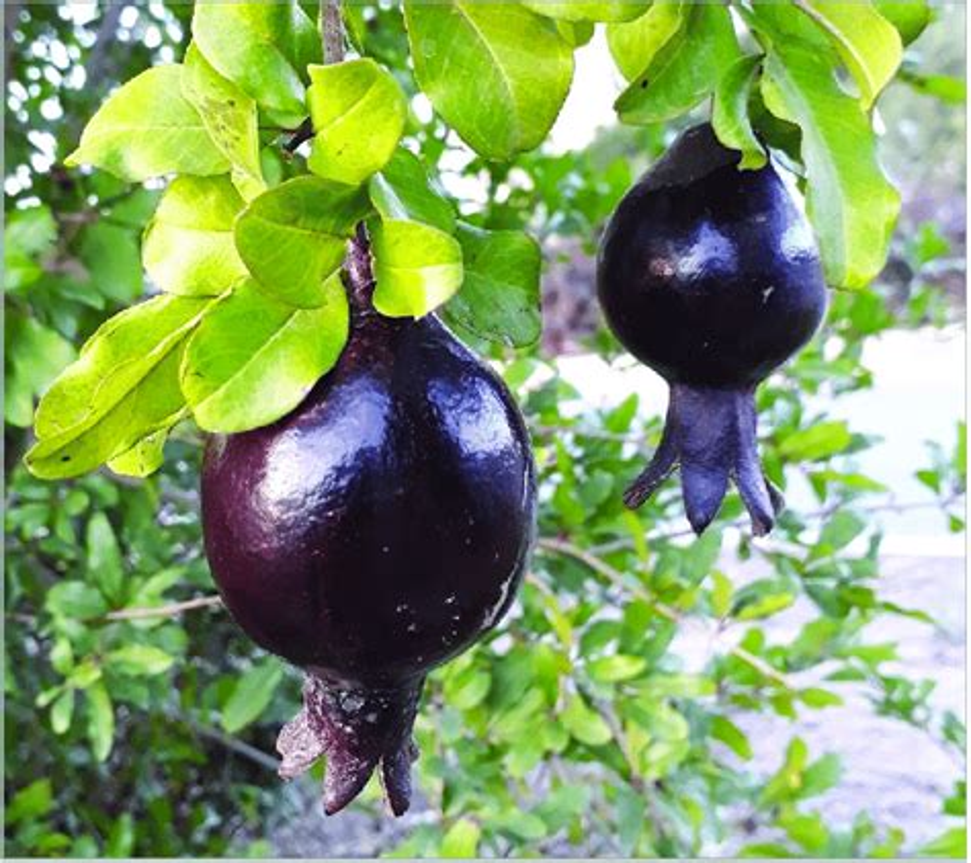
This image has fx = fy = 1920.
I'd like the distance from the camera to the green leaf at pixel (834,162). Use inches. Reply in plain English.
The green leaf at pixel (834,162) has a depth from the camera of 13.5in.
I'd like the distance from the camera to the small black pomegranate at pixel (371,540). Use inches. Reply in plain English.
The small black pomegranate at pixel (371,540) has a depth from the camera of 12.7in.
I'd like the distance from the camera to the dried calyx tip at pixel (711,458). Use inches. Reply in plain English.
The dried calyx tip at pixel (711,458) has a depth from the camera of 15.8in.
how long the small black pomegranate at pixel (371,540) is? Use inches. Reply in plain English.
The overall length of the small black pomegranate at pixel (371,540) works out to 3.3in.
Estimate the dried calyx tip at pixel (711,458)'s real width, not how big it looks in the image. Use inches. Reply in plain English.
The width of the dried calyx tip at pixel (711,458) is 1.2in.
